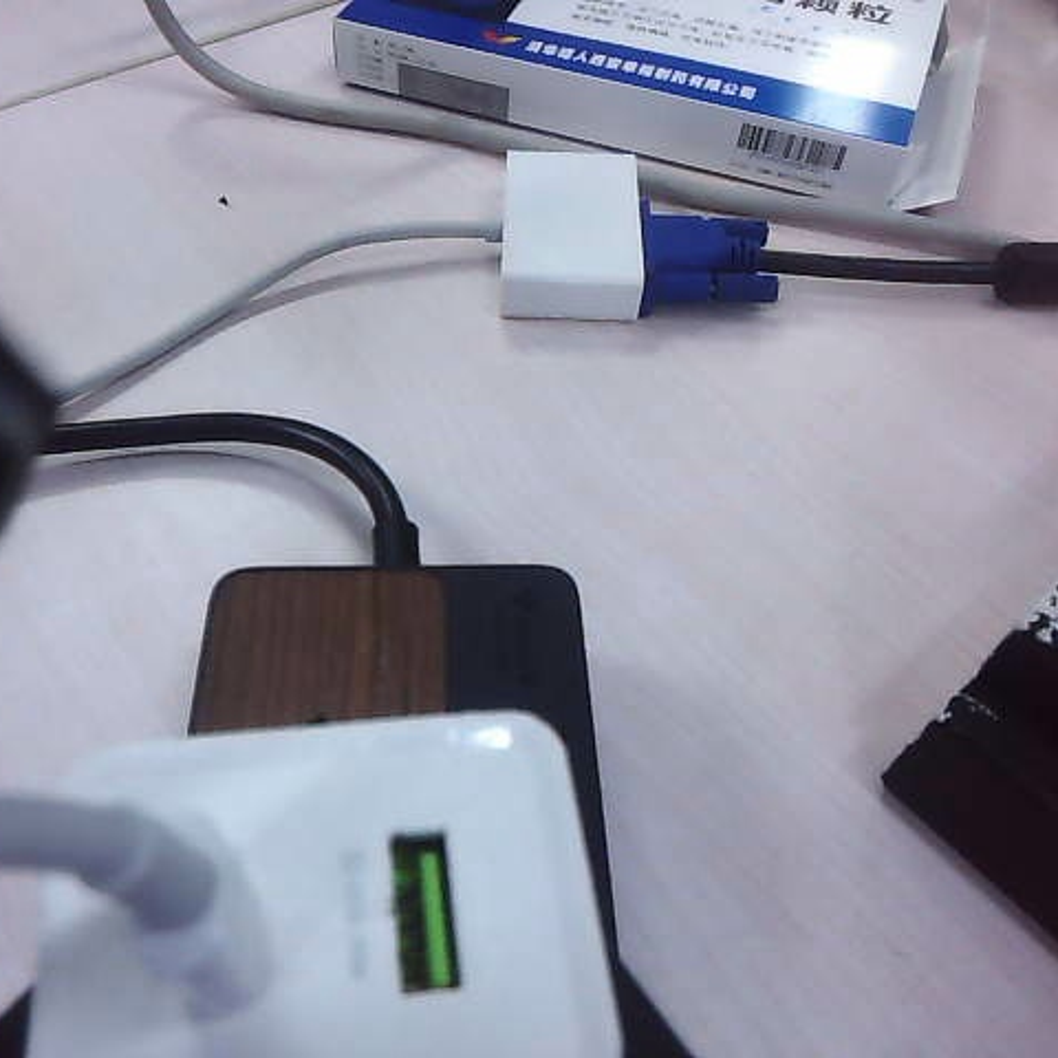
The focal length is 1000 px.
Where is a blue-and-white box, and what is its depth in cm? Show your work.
Location: (818, 98)
Edges: (428, 103), (973, 103)
Apparent span = 973 − 428 = 545 px
Actual span ≈ 17.5 cm
Distance from the camera = focal length × actual span / apparent span = 1000 × 17.5 / 545 = 32.1 cm
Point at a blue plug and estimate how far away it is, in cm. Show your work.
Location: (702, 258)
Edges: (645, 256), (758, 259)
Apparent span = √((758 − 645)² + (259 − 256)²) = 113 px
Actual span ≈ 3.2 cm
Distance from the camera = focal length × actual span / apparent span = 1000 × 3.2 / 113 = 28.3 cm
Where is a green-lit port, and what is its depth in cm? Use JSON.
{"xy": [428, 953], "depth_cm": 7.9}
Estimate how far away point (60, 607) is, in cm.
22.5
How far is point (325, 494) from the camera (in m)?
0.24
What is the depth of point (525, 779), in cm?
8.7
